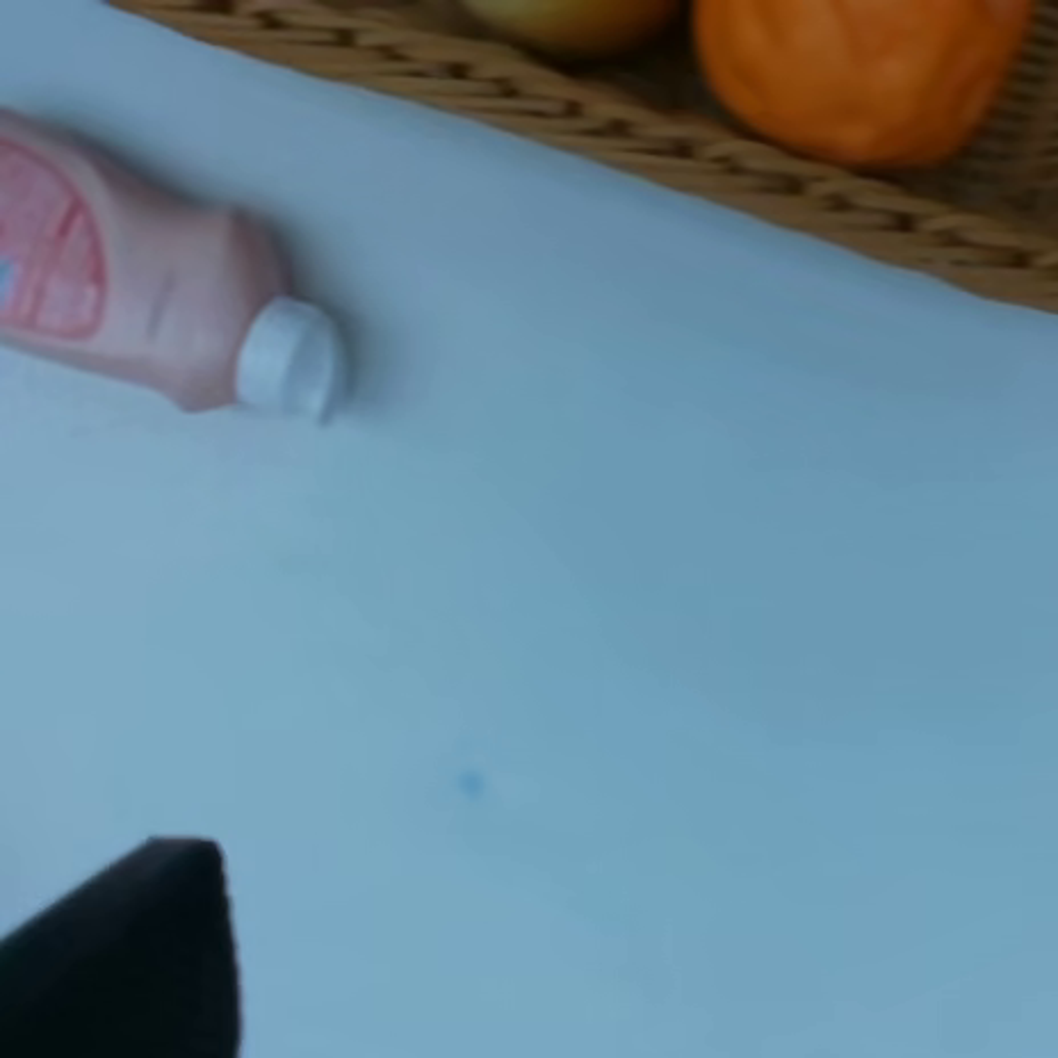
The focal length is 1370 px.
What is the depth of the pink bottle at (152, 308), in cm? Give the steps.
Actual size ≈ 4.9 cm
Edge pixels: (126, 383), (192, 198)
Size in the image = sqrt((192 - 126)^2 + (383 - 198)^2) = 196 px
Depth = focal length * actual size / size in the image = 1370 * 4.9 / 196 = 34.3 cm
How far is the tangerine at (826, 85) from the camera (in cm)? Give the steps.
Actual size ≈ 6.2 cm
Edge pixels: (710, 85), (1002, 85)
Size in the image = 1002 - 710 = 292 px
Depth = focal length * actual size / size in the image = 1370 * 6.2 / 292 = 29.1 cm
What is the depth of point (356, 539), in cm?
36.2
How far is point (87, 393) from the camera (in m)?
0.36
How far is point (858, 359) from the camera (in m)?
0.36
